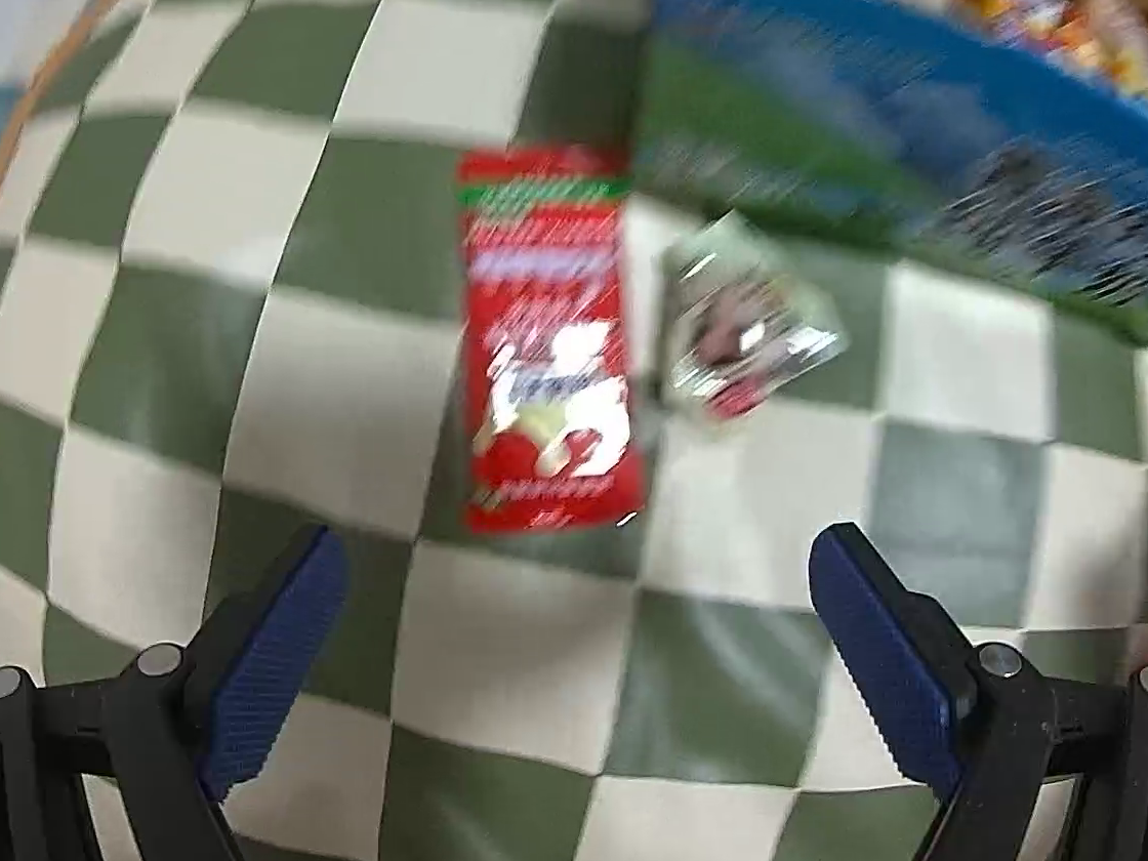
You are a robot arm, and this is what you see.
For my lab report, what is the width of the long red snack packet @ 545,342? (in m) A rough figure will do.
Roughly 0.05 m.

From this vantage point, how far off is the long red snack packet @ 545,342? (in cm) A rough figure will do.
Looks like 21 cm.

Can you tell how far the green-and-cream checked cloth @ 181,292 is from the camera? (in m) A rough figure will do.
It's about 0.21 m away.

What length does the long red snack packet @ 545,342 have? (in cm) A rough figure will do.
I'd say 14 cm.

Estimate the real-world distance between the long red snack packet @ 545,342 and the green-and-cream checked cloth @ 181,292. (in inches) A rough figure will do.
Just about 6 in.

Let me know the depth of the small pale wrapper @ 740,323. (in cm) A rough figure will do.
Estimated at 20 cm.

